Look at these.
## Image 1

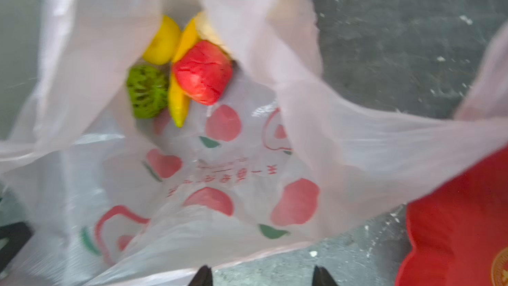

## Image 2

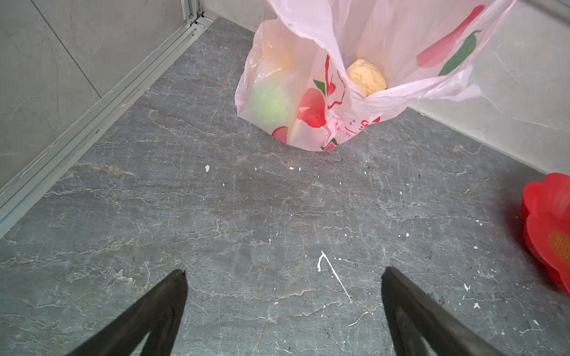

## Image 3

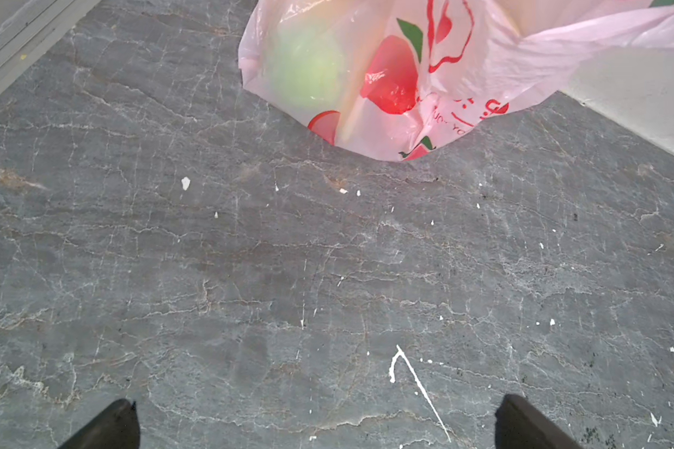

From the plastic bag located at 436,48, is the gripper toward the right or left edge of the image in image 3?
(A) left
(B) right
(A)
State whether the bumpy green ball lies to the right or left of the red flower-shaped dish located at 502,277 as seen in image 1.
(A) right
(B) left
(B)
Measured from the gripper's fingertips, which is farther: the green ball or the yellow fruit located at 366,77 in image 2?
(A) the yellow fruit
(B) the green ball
(A)
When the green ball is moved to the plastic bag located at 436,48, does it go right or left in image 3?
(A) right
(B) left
(A)
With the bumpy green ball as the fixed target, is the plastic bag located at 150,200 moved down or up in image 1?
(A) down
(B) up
(B)
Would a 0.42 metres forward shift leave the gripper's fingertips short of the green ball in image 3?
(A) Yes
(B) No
(B)
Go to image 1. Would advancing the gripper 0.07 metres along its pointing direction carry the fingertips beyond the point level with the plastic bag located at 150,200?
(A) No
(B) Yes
(A)
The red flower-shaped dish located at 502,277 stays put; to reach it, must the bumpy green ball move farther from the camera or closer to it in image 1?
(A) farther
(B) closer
(B)
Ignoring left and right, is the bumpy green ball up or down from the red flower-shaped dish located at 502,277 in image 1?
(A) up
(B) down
(A)
